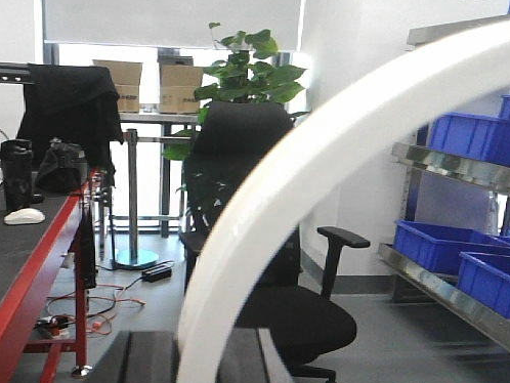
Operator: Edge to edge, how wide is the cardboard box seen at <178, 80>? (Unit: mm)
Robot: 191 millimetres
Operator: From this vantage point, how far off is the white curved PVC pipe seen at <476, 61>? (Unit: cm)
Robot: 7.2 centimetres
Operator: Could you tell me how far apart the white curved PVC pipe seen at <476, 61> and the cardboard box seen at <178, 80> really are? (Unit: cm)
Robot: 299.0 centimetres
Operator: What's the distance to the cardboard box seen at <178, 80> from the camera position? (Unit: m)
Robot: 2.959 metres
